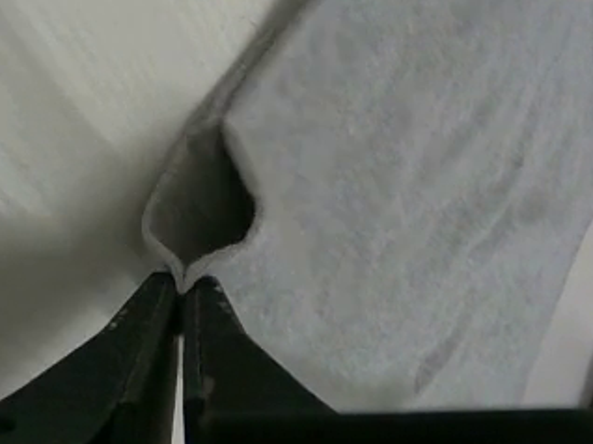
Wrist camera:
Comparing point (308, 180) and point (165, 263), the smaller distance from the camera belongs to point (165, 263).
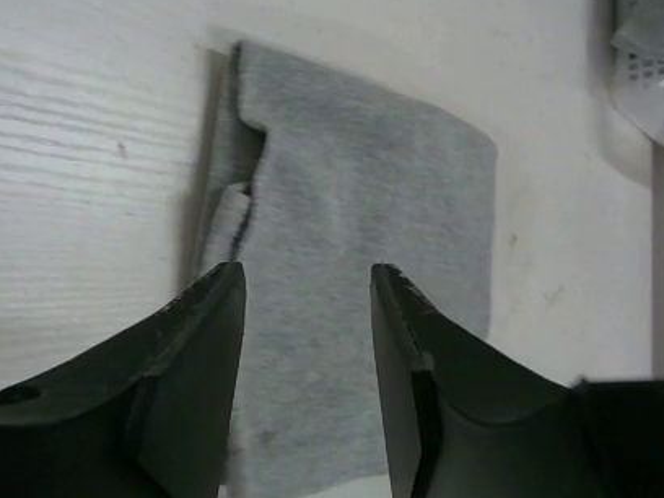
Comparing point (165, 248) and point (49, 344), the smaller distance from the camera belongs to point (49, 344).
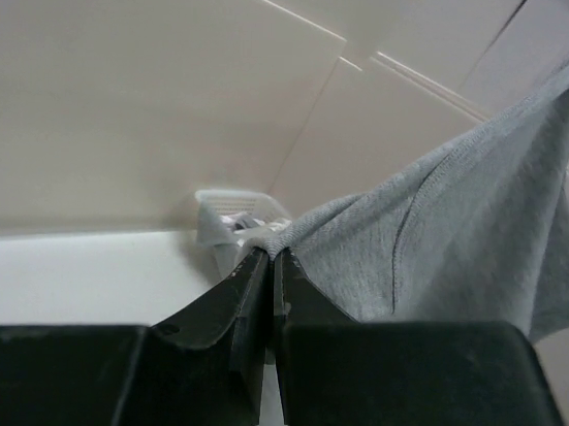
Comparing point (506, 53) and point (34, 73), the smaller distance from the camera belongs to point (34, 73).
